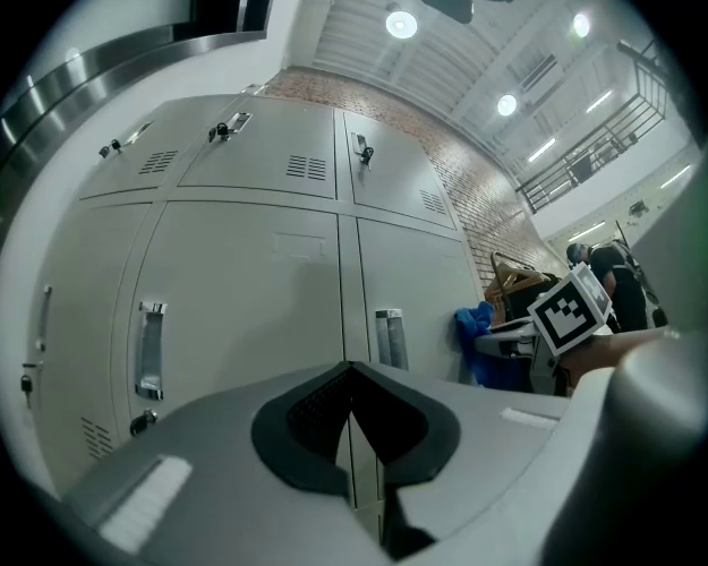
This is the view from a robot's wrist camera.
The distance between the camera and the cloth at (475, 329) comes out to 9.4 inches.
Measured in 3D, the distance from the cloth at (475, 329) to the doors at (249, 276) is 13.1 inches.
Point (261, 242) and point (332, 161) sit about 8.9 inches from each other.
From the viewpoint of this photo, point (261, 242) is 7.7 inches away.
